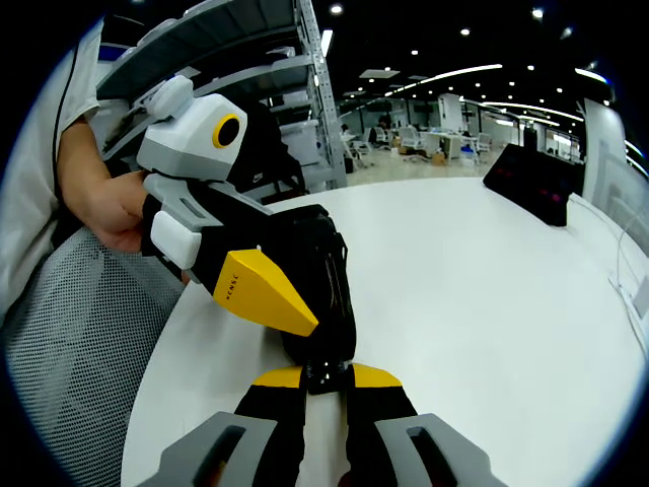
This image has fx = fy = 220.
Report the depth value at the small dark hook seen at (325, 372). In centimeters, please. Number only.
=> 11.0
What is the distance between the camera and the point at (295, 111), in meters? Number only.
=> 1.699
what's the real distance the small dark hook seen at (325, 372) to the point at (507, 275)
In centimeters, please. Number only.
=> 19.3
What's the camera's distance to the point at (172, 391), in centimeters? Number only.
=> 11.3
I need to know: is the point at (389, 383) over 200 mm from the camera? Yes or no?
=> No
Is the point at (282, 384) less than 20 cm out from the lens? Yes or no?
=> Yes
